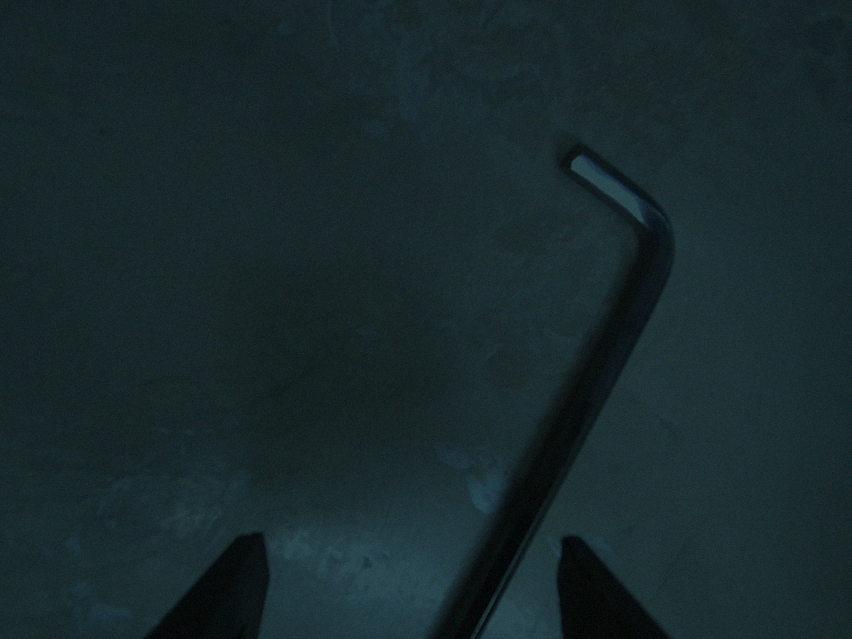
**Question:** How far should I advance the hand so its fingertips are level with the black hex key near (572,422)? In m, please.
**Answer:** About 0.042 m

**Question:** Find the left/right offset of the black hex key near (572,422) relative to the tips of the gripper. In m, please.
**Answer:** 0.050 m right

